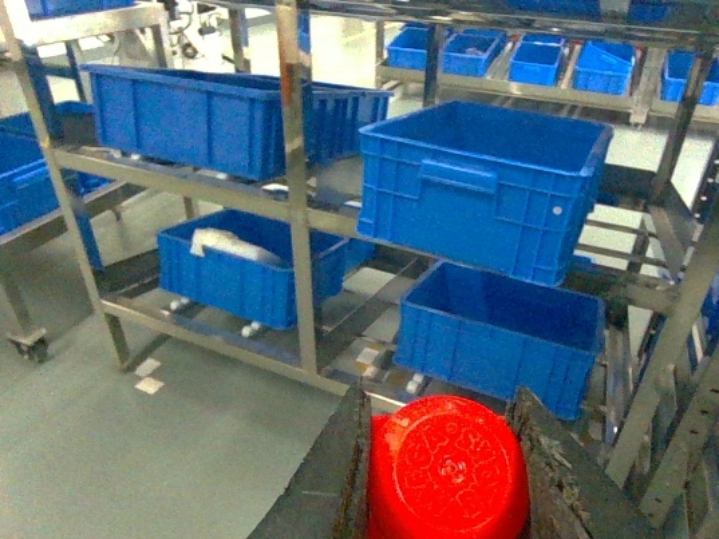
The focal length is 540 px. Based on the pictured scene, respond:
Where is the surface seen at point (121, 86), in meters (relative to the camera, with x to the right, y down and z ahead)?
(-0.496, -0.382, 1.152)

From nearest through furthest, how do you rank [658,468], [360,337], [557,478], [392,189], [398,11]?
[557,478], [392,189], [658,468], [398,11], [360,337]

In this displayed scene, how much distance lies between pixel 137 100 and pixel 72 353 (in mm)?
908

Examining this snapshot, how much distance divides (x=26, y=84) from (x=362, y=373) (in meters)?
0.962

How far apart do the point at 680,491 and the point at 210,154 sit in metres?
1.128

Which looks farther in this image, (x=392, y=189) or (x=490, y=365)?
(x=490, y=365)

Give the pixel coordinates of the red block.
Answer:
(449,487)

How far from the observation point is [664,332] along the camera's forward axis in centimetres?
79.4

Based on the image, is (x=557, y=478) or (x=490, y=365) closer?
(x=557, y=478)

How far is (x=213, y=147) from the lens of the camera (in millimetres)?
1101

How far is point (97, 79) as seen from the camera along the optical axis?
118.0cm

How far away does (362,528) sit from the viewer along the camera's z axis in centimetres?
8.0

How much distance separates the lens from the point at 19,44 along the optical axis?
1129mm

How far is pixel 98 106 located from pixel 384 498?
132.0 cm

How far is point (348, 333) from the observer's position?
4.455 feet

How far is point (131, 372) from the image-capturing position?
5.270 ft

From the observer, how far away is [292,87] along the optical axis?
2.864ft

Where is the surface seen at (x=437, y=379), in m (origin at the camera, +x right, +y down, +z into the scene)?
(0.188, 0.269, 1.296)
